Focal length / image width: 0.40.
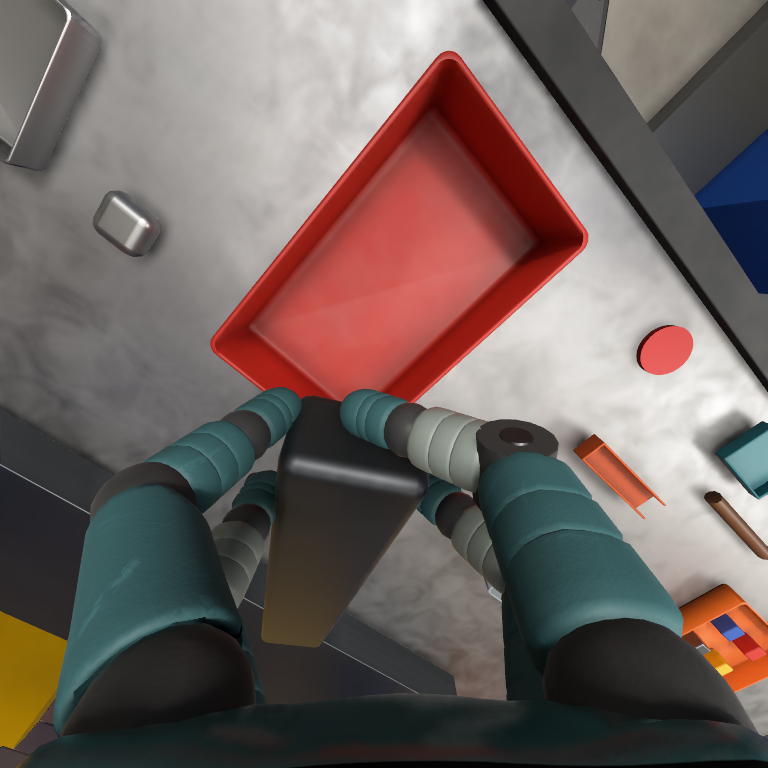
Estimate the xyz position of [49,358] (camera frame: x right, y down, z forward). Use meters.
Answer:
(-0.403, -0.031, 0.403)

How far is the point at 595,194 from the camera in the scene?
34.2 cm

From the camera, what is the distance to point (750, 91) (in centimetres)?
95.3

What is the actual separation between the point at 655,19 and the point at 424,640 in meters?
1.741

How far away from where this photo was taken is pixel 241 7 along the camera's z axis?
11.34 inches

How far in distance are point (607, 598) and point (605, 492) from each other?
1.788ft

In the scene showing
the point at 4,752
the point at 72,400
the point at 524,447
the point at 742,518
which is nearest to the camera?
the point at 524,447

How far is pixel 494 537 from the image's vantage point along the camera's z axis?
0.197 feet

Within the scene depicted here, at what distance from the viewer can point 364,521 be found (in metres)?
0.119

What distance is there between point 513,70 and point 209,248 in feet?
1.116

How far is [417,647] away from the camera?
1.999 feet

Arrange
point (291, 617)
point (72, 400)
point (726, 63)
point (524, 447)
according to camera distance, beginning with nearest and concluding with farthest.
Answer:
point (524, 447) < point (291, 617) < point (72, 400) < point (726, 63)

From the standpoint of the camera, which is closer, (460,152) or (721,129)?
(460,152)

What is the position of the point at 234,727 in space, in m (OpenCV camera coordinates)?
(-0.014, 0.032, 0.031)

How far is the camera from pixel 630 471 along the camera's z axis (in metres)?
0.429

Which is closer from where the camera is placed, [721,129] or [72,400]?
[72,400]

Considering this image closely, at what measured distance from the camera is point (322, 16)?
29.0 centimetres

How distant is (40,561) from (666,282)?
83.4 centimetres

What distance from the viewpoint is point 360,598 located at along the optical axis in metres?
0.561

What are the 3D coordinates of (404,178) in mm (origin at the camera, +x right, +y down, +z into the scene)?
(20, -204, 331)

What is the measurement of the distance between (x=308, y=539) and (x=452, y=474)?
7.8cm

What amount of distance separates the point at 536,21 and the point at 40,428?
2.299ft

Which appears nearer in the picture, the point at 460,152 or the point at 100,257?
the point at 460,152
